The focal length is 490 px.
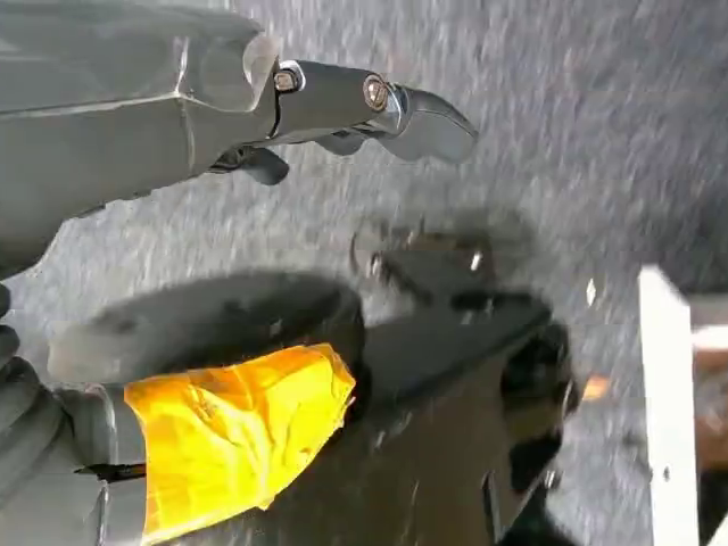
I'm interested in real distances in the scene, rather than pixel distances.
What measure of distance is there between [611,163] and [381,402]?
1.553 ft

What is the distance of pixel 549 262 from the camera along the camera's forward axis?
578 millimetres

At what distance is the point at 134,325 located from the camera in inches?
5.75

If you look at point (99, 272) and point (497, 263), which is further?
point (99, 272)

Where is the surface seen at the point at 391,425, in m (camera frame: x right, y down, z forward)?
(0.009, 0.050, 0.157)

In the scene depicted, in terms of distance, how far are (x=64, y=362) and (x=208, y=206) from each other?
632mm

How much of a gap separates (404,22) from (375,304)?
35.2cm

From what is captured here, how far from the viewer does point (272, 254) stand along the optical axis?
72.0cm

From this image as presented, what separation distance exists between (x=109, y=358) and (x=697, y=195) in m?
0.57

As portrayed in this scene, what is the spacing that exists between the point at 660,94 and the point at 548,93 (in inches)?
4.15

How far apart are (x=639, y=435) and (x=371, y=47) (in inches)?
22.53

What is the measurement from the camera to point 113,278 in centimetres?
85.9

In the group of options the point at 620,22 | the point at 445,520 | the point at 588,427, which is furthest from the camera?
the point at 588,427

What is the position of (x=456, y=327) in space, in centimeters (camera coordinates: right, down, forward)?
(4.3, 2.5, 23.0)

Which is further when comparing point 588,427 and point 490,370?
point 588,427

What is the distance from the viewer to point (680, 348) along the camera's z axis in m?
0.44

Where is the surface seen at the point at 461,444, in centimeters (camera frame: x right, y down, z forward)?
(3.7, 6.5, 18.4)

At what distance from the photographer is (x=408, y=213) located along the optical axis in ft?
2.04

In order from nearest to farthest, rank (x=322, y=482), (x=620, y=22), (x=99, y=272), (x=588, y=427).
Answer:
(x=322, y=482) < (x=620, y=22) < (x=588, y=427) < (x=99, y=272)

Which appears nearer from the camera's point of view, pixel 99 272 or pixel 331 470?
pixel 331 470

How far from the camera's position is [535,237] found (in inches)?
22.63

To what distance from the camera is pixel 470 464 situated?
18.9cm

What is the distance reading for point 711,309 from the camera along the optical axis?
1.574 feet
